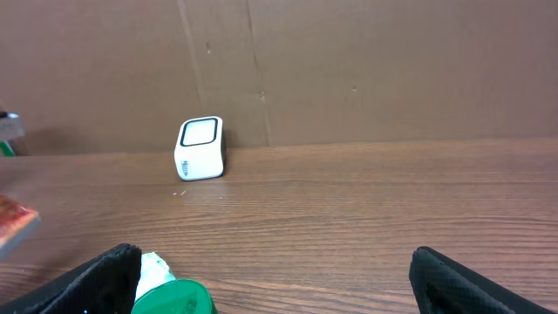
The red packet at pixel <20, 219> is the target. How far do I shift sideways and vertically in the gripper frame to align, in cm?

Shift 28.0cm to the left and 11.9cm down.

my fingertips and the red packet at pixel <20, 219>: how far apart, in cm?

Looks like 35.1cm.

